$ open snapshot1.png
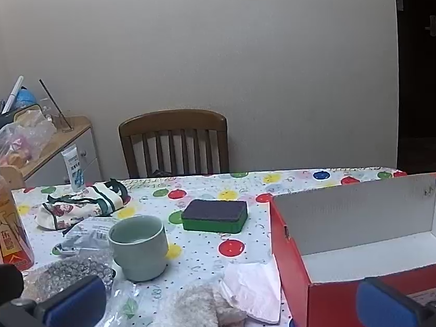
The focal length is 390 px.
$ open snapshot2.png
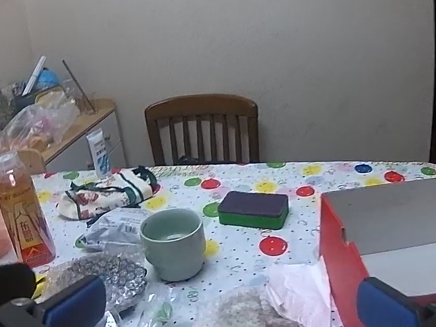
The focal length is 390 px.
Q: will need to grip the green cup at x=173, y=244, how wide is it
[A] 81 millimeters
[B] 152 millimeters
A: A
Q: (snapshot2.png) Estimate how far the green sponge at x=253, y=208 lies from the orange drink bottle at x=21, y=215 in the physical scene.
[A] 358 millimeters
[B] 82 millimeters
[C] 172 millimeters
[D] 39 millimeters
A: A
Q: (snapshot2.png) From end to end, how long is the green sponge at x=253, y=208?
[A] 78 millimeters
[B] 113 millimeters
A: B
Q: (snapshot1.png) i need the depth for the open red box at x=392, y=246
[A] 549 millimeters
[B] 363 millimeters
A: A
